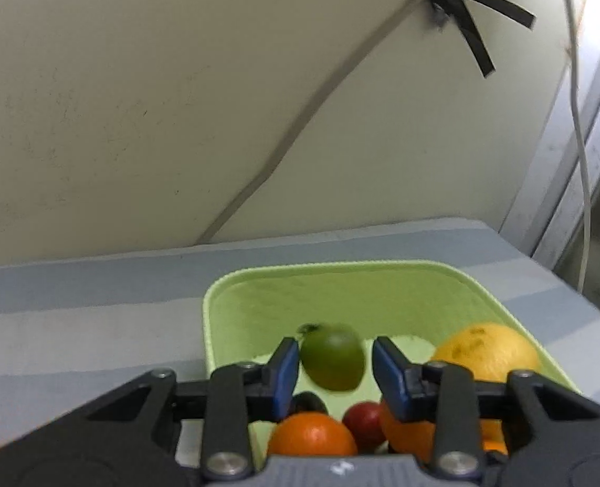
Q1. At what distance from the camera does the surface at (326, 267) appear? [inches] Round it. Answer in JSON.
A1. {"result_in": 9}

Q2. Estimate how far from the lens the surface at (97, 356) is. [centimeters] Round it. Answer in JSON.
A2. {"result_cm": 20}

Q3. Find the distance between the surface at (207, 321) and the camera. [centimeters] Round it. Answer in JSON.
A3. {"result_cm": 17}

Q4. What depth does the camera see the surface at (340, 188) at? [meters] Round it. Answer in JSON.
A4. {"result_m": 0.36}

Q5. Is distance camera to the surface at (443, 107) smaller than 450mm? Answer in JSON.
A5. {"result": true}

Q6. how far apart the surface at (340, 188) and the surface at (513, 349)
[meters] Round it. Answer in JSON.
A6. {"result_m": 0.24}

